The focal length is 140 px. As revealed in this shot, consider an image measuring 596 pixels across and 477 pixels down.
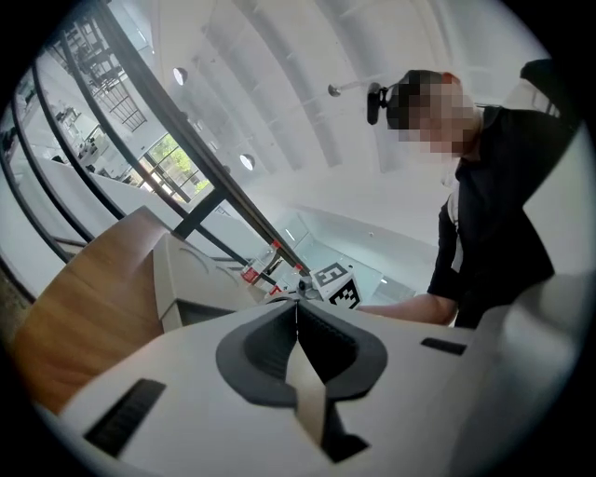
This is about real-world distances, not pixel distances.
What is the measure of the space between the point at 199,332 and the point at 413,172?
334.6cm

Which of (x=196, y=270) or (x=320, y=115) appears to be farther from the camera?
(x=320, y=115)

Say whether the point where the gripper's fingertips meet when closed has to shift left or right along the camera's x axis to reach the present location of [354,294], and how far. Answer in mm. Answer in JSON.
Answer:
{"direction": "right", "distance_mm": 81}

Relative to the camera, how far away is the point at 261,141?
427.9 cm

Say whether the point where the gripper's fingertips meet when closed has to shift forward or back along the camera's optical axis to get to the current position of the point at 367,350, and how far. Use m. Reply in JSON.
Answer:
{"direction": "back", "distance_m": 0.064}

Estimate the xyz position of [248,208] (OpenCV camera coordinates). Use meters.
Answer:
(-0.220, -0.123, 0.599)

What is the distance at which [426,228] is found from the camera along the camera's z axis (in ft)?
4.900

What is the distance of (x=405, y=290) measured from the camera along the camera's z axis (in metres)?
2.949

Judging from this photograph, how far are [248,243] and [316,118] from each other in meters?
3.177

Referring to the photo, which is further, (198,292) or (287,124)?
(287,124)

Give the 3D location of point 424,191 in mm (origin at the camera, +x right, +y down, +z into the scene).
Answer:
(2083, -731, 1792)

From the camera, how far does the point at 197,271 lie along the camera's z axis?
0.235m

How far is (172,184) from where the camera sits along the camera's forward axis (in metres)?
4.041

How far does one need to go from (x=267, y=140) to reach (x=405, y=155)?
403.7 cm

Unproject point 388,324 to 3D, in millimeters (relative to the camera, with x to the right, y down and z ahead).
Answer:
(50, 48, 61)

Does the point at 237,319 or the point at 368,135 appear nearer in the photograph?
the point at 237,319

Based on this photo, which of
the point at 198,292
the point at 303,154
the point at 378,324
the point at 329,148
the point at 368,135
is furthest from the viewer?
the point at 303,154

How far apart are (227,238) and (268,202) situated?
2522 mm

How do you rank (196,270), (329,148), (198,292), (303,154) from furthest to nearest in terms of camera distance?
1. (303,154)
2. (329,148)
3. (196,270)
4. (198,292)

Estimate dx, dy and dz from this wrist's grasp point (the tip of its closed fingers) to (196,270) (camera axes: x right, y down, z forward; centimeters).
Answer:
(-20.3, 1.4, 12.4)

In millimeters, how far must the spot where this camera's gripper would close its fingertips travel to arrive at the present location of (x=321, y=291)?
98

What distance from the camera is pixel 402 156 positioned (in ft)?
6.850

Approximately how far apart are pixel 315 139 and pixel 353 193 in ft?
5.995

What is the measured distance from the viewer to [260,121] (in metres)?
3.575

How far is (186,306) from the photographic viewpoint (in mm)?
145

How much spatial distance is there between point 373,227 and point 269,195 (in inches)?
135.94

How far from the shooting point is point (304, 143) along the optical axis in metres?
3.473
